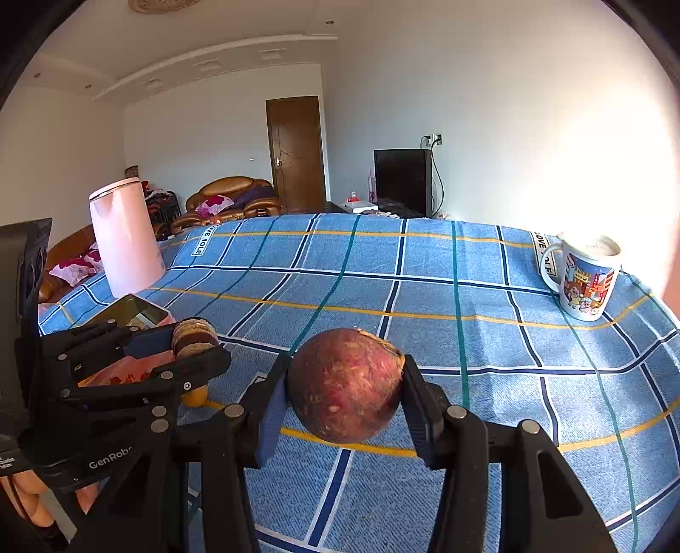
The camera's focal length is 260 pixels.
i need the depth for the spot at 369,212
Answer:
Approximately 1980 millimetres
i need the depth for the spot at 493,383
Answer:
Approximately 175 millimetres
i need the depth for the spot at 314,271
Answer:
Approximately 373 millimetres
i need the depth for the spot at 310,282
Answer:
Approximately 354 millimetres
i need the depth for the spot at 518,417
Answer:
Approximately 143 millimetres
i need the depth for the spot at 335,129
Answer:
Approximately 3317 millimetres
